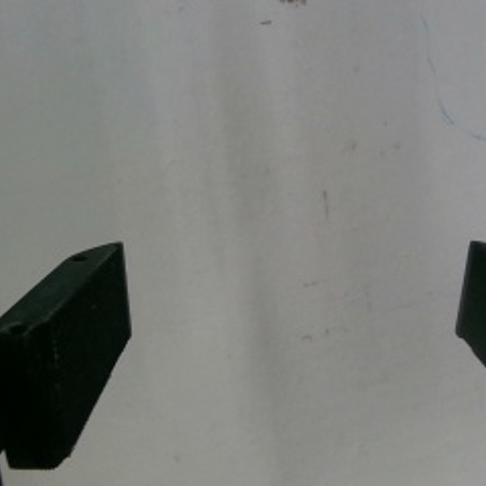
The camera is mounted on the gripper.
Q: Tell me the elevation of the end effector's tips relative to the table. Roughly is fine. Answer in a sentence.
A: I'd estimate 4 in.
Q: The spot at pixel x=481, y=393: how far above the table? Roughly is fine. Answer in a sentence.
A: It's 0 in up.
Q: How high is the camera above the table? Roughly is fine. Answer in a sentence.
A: The camera is at 8 in.
